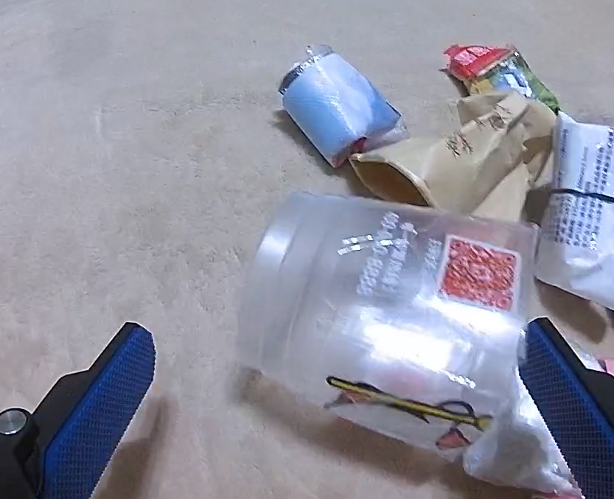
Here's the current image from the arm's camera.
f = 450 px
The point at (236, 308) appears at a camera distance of 16.1 cm.
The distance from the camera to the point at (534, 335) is 10.1 cm.
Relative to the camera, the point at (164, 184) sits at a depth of 18.5 cm.
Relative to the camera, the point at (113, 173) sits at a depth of 18.5 cm.
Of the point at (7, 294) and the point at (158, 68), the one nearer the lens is the point at (7, 294).
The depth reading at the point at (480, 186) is 16.3 cm.
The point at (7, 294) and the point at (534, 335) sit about 17.9 cm from each other.
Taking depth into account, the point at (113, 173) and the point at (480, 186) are 15.3 cm apart.
